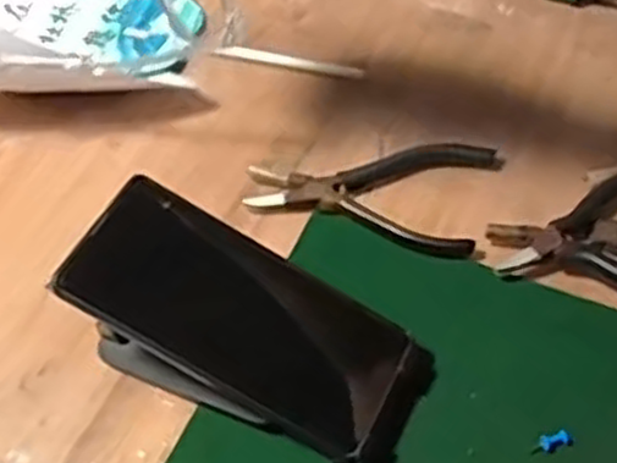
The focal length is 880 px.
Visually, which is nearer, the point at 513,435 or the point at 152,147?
the point at 513,435

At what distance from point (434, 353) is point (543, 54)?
0.832ft

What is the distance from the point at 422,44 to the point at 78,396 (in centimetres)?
33.1

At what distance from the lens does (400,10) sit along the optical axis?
630 mm

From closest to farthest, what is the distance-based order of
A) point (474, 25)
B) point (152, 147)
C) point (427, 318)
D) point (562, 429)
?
point (562, 429) → point (427, 318) → point (152, 147) → point (474, 25)

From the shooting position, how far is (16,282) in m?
0.50

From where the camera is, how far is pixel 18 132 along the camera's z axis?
56.8 cm

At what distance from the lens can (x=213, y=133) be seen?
0.56 m

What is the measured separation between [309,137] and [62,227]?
158 millimetres

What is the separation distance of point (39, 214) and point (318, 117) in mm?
178

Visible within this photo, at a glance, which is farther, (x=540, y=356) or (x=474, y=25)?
(x=474, y=25)

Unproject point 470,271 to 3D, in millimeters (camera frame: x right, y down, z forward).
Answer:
(92, 23, 490)

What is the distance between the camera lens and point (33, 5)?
2.098ft

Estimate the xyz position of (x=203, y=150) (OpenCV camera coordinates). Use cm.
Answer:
(-6.4, -5.0, 55.3)

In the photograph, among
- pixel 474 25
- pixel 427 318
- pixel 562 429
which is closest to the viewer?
pixel 562 429

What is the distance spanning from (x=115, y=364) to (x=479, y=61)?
1.060ft

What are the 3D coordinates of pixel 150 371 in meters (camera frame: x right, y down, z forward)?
(-0.080, 0.072, 0.457)

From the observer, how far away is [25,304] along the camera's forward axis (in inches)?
19.44

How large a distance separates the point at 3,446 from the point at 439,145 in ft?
0.97

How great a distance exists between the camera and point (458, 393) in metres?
0.45

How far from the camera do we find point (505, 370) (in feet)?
1.48

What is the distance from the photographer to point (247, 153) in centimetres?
54.9

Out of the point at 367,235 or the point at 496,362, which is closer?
the point at 496,362
